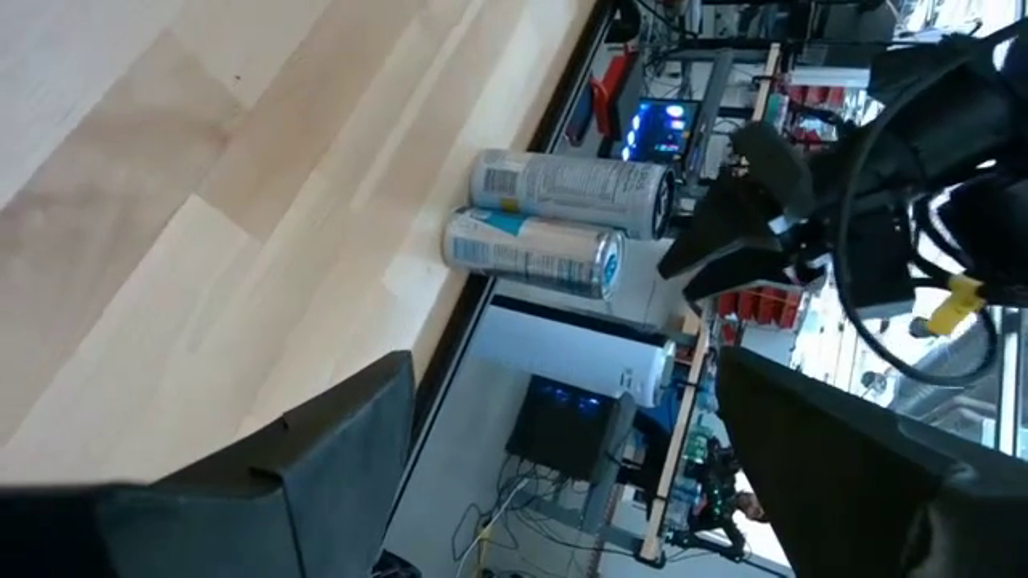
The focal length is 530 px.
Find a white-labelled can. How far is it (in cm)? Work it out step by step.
Position in the image: (598, 191)
Opposite edges: (470, 183), (672, 204)
Size in pixels = sqrt((672 - 470)^2 + (204 - 183)^2) = 203 px
Physical size ≈ 16.0 cm
Distance = focal length * physical size / size in pixels = 530 * 16.0 / 203 = 41.8 cm
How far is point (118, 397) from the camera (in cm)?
22.4
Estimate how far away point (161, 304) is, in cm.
23.3
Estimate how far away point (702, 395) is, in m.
2.936
